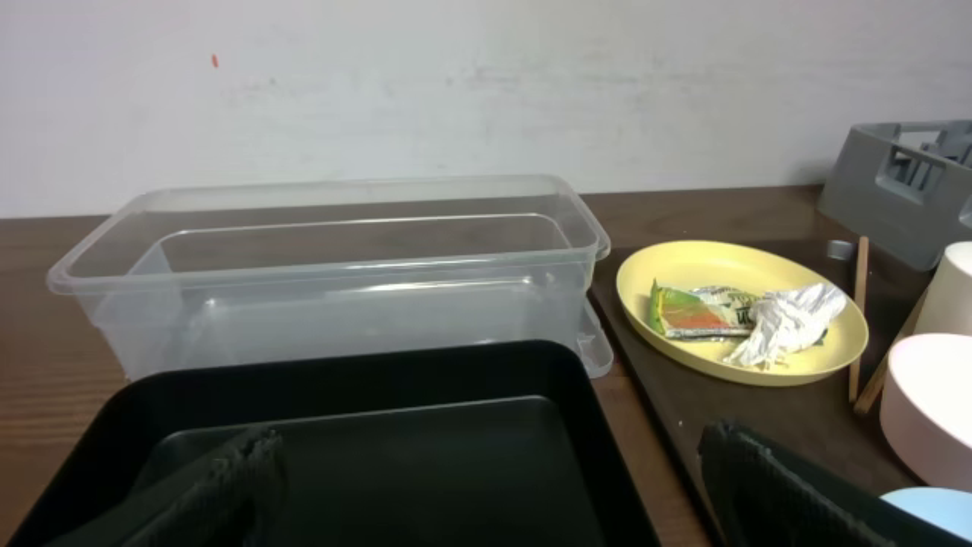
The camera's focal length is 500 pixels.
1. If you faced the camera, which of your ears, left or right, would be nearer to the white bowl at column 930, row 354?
left
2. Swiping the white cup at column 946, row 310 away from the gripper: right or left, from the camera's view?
right
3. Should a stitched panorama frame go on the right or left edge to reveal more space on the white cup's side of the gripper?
right
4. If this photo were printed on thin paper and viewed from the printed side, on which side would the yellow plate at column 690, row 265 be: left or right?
right
